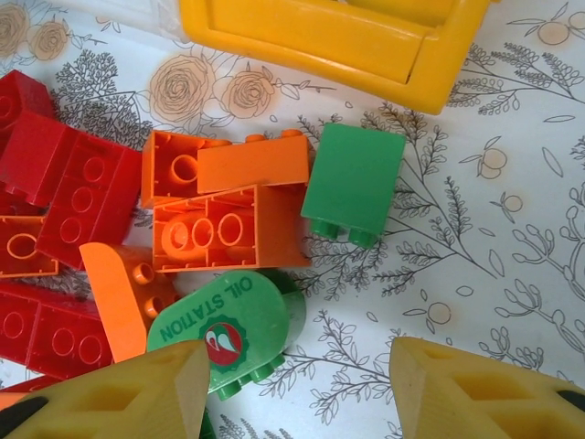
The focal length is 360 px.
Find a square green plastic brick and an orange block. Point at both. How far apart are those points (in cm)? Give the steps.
Square green plastic brick: at (350, 192), depth ≈ 13.3 cm
Orange block: at (242, 228), depth ≈ 13.9 cm
Gap in the image plane ≈ 4.3 cm
Depth gap = 13.9 - 13.3 = 0.6 cm
Straight-line distance = √(gap in the image plane² + depth gap²) = √(4.3² + 0.6²) = 4.3 cm
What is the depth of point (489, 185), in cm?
15.1
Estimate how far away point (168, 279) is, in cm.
17.2
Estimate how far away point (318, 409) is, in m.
0.16
